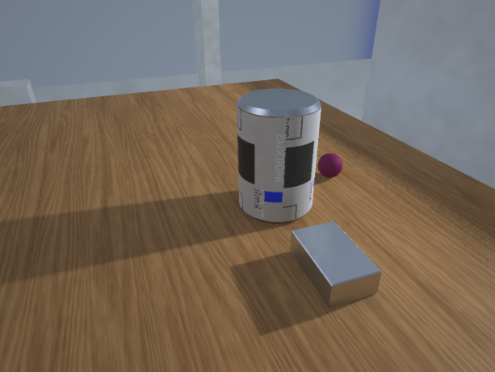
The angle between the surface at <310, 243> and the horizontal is 0 deg.
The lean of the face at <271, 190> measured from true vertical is 0 deg.
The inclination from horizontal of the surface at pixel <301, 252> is 89 deg.
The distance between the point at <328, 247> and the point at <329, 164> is 145 mm.
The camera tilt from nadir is 60 deg.
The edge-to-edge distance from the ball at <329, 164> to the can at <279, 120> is 38 mm.
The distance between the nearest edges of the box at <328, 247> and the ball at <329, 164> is 107 mm.
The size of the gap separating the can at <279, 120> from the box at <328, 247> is 34 mm.
